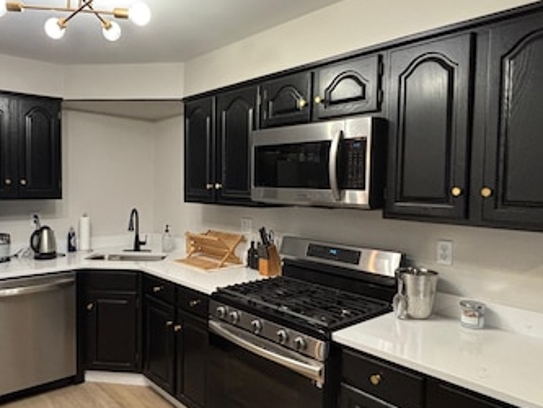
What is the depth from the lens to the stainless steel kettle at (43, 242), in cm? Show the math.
Edge pixels: (43, 225), (43, 259)
Physical span parallel to the image plane: about 27.4 cm
Apparent span = 259 - 225 = 34 px
Focal length: about 440 px
Depth = focal length * physical span / apparent span = 440 * 27.4 / 34 = 354.6 cm
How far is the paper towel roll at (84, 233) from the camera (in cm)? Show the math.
Edge pixels: (84, 214), (84, 252)
Physical span parallel to the image plane: about 33.5 cm
Apparent span = 252 - 214 = 38 px
Depth = focal length * physical span / apparent span = 440 * 33.5 / 38 = 387.9 cm
